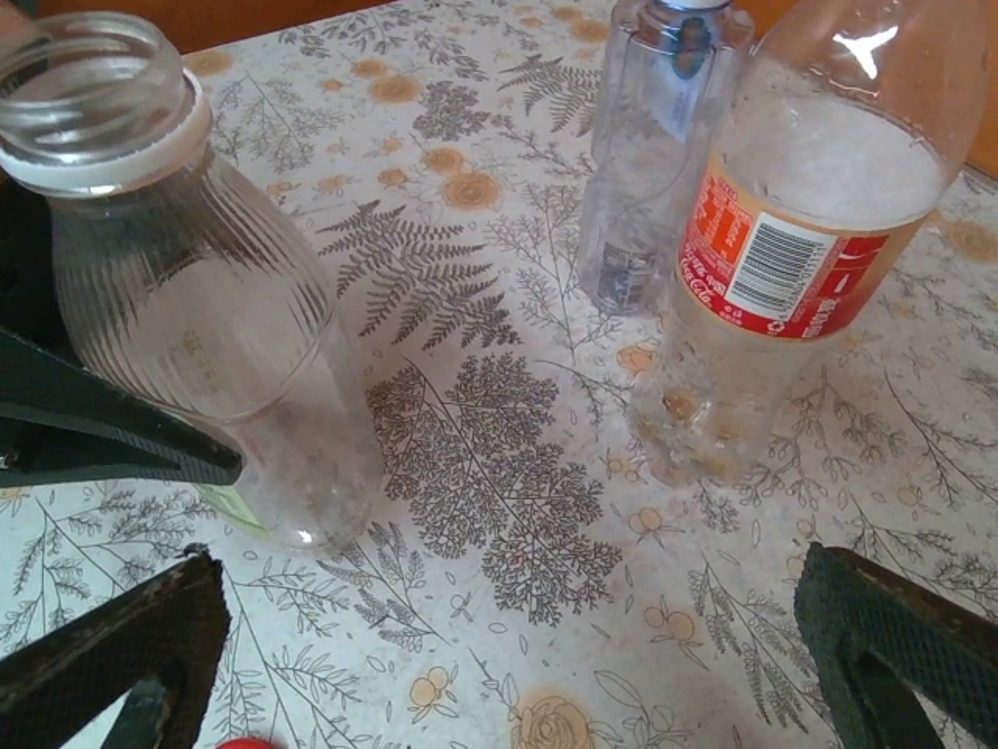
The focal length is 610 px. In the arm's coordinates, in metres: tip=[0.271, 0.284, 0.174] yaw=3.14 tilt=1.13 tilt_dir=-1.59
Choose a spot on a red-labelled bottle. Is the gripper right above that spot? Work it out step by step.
Red-labelled bottle: at (796, 250)
Spot straight below the gripper: (504, 739)
Offset right in the picture ≈ 0.078 m
Offset up in the picture ≈ 0.092 m
Picture right, in the arm's axes = (cos(yaw), sin(yaw)) = (cos(3.14), sin(3.14)) = (-1.000, 0.002)
Picture up, in the arm's axes = (-sin(yaw), cos(yaw)) = (-0.002, -1.000)
Move = offset right · picture right + offset up · picture up = 0.078 · (-1.000, 0.002) + 0.092 · (-0.002, -1.000) = (-0.078, -0.092) m
New position = tip + move = (0.271, 0.284) + (-0.078, -0.092) = (0.193, 0.192) m
Distance to move = √((-0.078)² + (-0.092)²) = 0.121 m
Lined up (within 0.02 m)? 0.121 ≥ 0.02, so no
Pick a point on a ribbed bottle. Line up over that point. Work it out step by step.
Ribbed bottle: at (187, 312)
Spot straight below the gripper: (504, 739)
Offset right in the picture ≈ -0.082 m
Offset up in the picture ≈ 0.077 m
Picture right, in the arm's axes = (cos(yaw), sin(yaw)) = (cos(3.14), sin(3.14)) = (-1.000, 0.002)
Picture up, in the arm's axes = (-sin(yaw), cos(yaw)) = (-0.002, -1.000)
Move = offset right · picture right + offset up · picture up = -0.082 · (-1.000, 0.002) + 0.077 · (-0.002, -1.000) = (0.082, -0.077) m
New position = tip + move = (0.271, 0.284) + (0.082, -0.077) = (0.353, 0.207) m
Distance to move = √(0.082² + (-0.077)²) = 0.112 m
Lined up already (within 0.02 m)? 0.112 ≥ 0.02, so no
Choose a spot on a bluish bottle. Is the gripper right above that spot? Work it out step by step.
Bluish bottle: at (646, 142)
Spot straight below the gripper: (504, 739)
Offset right in the picture ≈ 0.063 m
Offset up in the picture ≈ 0.207 m
Picture right, in the arm's axes = (cos(yaw), sin(yaw)) = (cos(3.14), sin(3.14)) = (-1.000, 0.002)
Picture up, in the arm's axes = (-sin(yaw), cos(yaw)) = (-0.002, -1.000)
Move = offset right · picture right + offset up · picture up = 0.063 · (-1.000, 0.002) + 0.207 · (-0.002, -1.000) = (-0.063, -0.207) m
New position = tip + move = (0.271, 0.284) + (-0.063, -0.207) = (0.208, 0.077) m
Distance to move = √((-0.063)² + (-0.207)²) = 0.216 m
Lined up (within 0.02 m)? 0.216 ≥ 0.02, so no
